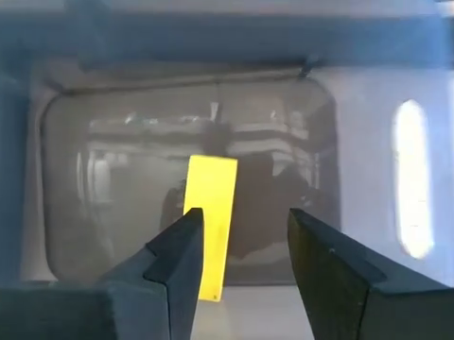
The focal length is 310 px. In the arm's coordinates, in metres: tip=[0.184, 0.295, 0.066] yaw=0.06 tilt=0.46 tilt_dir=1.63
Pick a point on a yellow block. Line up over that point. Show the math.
Yellow block: pixel (212, 222)
Going straight down, the gripper lands at: (234, 219)
Gap right in the picture ~ -0.013 m
Gap up in the picture ~ -0.001 m
Picture right, in the arm's axes = (cos(yaw), sin(yaw)) = (cos(0.06), sin(0.06)) = (0.998, 0.060)
Picture up, in the arm's axes = (-sin(yaw), cos(yaw)) = (-0.060, 0.998)
Move = gap right * picture right + gap up * picture up = -0.013 * (0.998, 0.060) + (-0.001) * (-0.060, 0.998) = (-0.013, -0.002) m
Goal = tip + move = (0.184, 0.295) + (-0.013, -0.002) = (0.171, 0.293) m
Length of the move = sqrt((-0.013)**2 + (-0.002)**2) = 0.013 m
Lined up before the move (within 0.02 m)? 0.013 < 0.02, so yes
